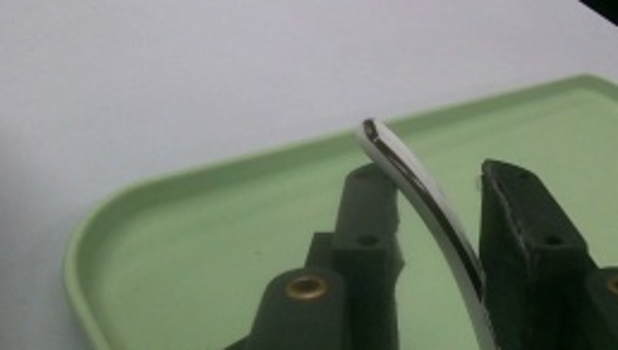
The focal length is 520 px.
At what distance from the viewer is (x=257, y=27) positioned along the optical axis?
28.8 cm

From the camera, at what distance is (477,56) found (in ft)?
1.15

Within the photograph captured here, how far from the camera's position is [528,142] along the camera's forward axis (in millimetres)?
278

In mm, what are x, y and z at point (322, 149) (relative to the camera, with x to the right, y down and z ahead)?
(6, -10, 213)

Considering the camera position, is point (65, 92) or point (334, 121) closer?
point (65, 92)

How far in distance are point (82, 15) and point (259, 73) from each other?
81mm

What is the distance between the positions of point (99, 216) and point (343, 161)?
0.321ft

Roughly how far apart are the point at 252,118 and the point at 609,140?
232 mm

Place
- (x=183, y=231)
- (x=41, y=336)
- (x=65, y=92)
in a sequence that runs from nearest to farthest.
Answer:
(x=41, y=336)
(x=183, y=231)
(x=65, y=92)

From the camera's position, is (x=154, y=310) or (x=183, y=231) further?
(x=183, y=231)

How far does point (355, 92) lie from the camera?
0.27m

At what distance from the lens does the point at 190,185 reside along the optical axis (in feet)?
0.59

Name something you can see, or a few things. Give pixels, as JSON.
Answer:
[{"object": "curved handle", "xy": [444, 245]}]

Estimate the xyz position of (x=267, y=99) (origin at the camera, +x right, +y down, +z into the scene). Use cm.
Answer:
(-1.8, -3.5, 24.4)

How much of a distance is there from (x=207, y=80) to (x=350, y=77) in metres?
0.08

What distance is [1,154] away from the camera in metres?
0.18

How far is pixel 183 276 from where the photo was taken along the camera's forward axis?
16.1cm

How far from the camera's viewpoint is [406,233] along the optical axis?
19.9 centimetres
